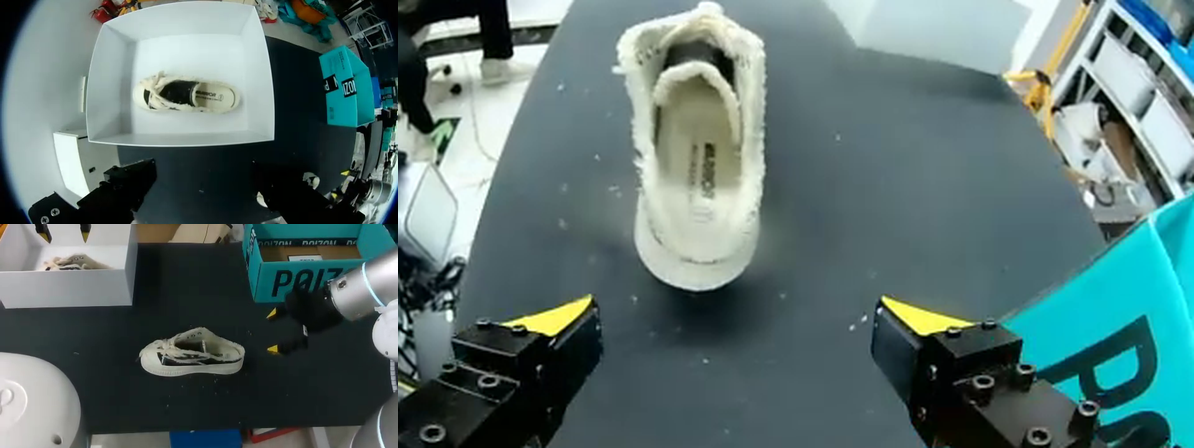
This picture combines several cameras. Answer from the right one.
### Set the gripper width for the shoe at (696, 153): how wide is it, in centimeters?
roughly 7.7 centimeters

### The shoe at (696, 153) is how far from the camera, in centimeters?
roughly 26.6 centimeters

